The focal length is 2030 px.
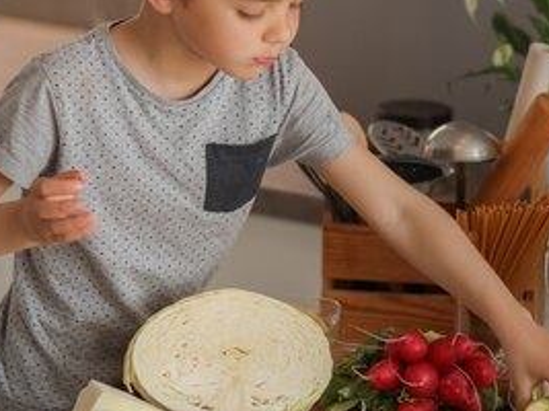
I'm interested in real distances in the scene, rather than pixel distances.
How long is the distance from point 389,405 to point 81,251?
34cm

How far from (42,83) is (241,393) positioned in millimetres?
346

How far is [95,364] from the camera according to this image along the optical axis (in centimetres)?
202

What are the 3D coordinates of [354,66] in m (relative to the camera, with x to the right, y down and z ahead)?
(0.11, -0.19, 2.83)

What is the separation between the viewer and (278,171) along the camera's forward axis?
8.84ft

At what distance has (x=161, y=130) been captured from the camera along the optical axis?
1958 millimetres

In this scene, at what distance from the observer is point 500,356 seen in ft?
6.65

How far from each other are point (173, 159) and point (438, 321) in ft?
1.22

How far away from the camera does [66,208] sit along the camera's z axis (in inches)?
66.6

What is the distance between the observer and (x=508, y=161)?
2.17 meters

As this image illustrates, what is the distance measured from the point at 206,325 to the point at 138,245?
0.16 metres

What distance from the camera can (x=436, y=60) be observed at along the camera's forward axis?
2759mm

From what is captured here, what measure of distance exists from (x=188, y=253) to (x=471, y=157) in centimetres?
34

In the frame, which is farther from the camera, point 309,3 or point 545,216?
point 309,3

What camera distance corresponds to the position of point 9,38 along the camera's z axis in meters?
3.33

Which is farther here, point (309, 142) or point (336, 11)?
point (336, 11)

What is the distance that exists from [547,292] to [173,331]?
548mm

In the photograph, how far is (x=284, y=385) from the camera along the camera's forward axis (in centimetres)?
185

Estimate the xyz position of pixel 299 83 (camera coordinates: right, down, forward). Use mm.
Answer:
(25, -123, 2042)

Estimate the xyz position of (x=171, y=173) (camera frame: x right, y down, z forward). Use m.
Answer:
(-0.10, -0.03, 1.98)

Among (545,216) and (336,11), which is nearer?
(545,216)
